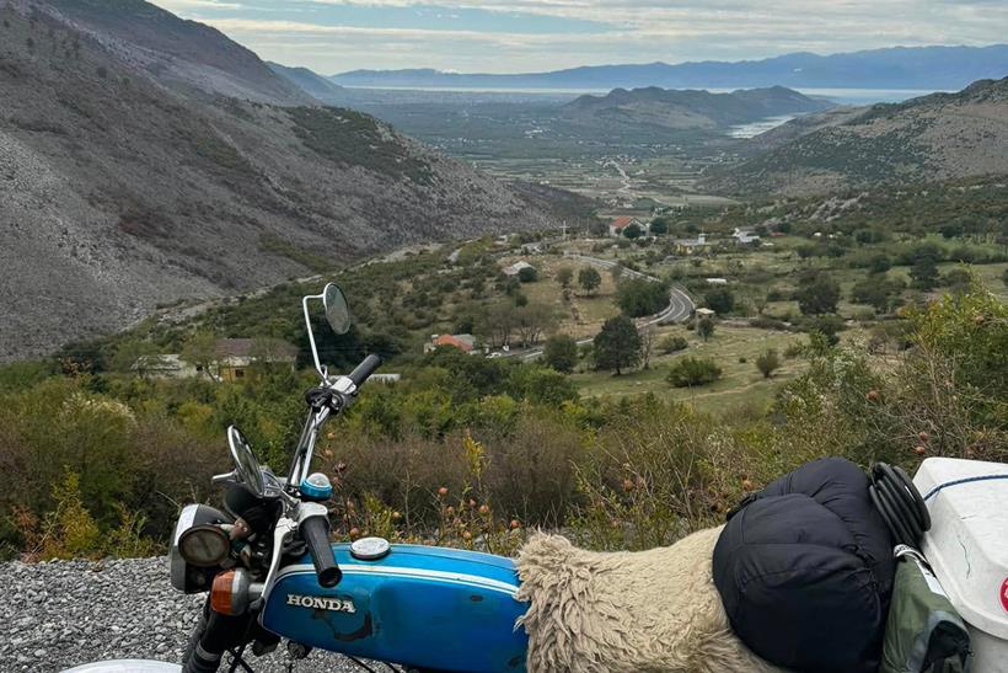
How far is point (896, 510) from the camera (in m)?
2.104
